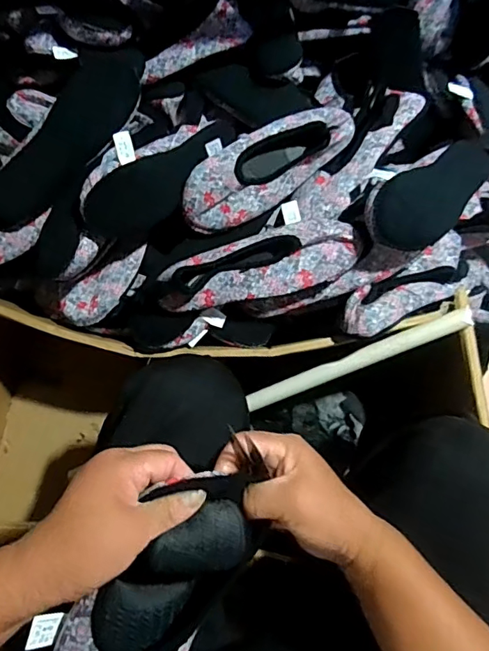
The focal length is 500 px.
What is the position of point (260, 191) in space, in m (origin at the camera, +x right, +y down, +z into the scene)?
(0.020, -0.176, 0.643)

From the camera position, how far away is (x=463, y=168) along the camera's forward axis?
2.259ft

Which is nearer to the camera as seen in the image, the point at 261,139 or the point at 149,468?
the point at 149,468

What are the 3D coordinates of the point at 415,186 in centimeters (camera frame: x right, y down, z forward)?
(21.3, -17.5, 62.7)

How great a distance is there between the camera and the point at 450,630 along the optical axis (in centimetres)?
34.9

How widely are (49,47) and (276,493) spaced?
0.684m

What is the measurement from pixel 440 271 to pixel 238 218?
0.270 meters

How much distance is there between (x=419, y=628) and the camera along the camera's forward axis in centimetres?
35.1

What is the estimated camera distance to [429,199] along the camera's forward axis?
62.8 centimetres

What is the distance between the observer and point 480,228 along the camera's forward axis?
72.7cm

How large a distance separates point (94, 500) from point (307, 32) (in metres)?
0.753

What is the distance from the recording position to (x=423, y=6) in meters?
0.770

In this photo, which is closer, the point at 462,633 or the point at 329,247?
the point at 462,633

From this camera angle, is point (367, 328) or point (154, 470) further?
point (367, 328)

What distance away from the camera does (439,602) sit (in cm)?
35.8

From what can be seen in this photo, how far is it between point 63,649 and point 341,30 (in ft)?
2.840

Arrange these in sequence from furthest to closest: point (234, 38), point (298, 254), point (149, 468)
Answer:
point (234, 38)
point (298, 254)
point (149, 468)

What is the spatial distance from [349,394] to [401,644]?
51.2 cm

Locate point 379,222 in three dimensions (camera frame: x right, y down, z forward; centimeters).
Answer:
(15.6, -12.2, 58.6)

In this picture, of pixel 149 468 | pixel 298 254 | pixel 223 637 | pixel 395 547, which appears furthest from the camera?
pixel 298 254

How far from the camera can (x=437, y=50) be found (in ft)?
2.655

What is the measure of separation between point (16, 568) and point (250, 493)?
15.5 cm

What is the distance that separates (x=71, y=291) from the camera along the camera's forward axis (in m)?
0.677
